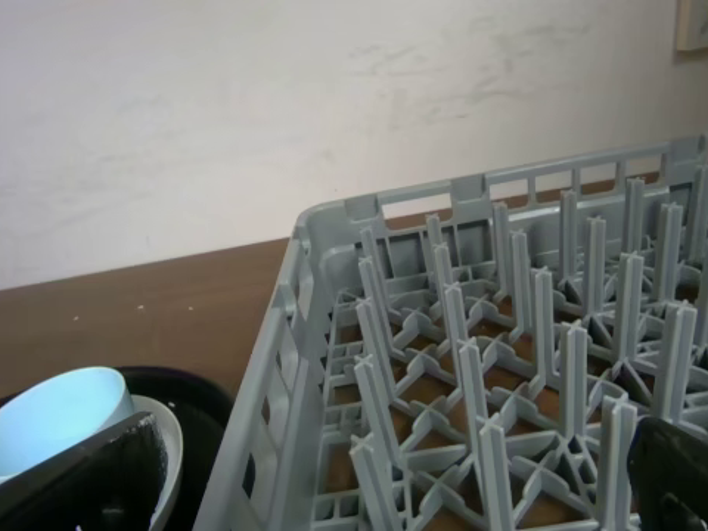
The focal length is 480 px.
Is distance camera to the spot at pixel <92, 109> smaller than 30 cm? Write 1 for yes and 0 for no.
0
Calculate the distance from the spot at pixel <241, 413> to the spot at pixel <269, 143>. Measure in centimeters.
43.5
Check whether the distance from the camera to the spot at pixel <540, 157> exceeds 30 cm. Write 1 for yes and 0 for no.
1
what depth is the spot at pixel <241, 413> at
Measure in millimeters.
220
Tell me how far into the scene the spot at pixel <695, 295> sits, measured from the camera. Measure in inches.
13.6
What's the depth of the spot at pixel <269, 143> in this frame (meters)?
0.595
